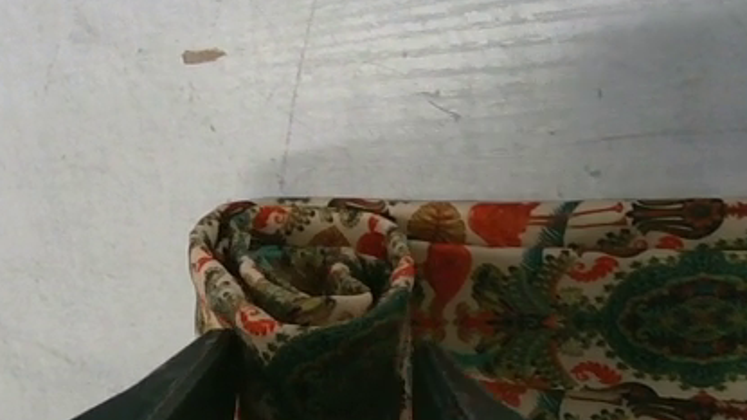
What's the along-axis gap between the gripper tips and the small brown fleck at pixel (195, 56)?
A. 77mm B. 154mm

A

Is the fabric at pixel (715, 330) at a distance of less than 54mm from the tips of the gripper fingers?
A. Yes B. No

B

How far apart sideways are the gripper tips and the small brown fleck at pixel (195, 56), and in what direction?
A. right by 35mm B. left by 35mm

B

